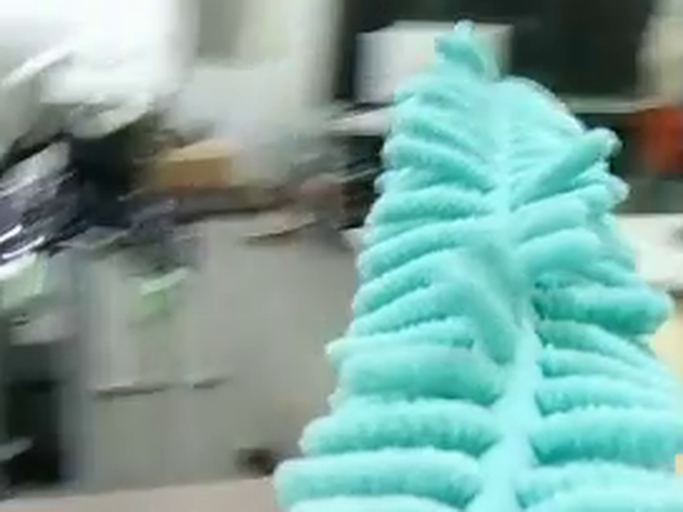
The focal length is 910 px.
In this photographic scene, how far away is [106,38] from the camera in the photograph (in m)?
0.72

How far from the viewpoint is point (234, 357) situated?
3.71 m

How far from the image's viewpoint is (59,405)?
8.197 feet

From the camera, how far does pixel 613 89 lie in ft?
22.01

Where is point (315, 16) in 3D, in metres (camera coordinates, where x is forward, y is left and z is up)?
(6.298, 0.214, 1.700)

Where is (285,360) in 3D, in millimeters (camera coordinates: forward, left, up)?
(3716, 238, -427)

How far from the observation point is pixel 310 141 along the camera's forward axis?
21.299 ft

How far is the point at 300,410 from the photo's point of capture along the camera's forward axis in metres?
3.25

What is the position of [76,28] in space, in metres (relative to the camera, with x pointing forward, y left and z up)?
(0.723, 0.226, 0.188)

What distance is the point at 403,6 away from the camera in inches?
258.11

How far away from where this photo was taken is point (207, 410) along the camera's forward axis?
3.22m

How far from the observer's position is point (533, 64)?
263.60 inches
